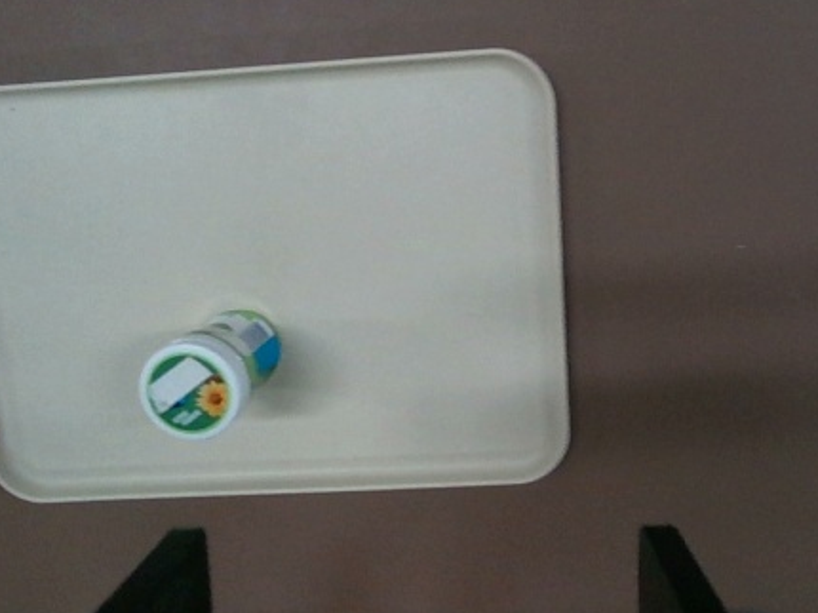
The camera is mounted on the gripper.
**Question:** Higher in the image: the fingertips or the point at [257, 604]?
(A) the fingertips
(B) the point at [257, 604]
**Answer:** A

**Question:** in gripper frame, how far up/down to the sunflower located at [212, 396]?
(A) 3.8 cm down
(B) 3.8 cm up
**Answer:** A

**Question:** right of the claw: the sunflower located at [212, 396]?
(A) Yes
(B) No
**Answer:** B

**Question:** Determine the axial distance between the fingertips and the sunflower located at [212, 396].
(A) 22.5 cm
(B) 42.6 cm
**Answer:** A

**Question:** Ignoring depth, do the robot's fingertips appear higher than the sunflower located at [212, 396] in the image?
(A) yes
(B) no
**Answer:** B

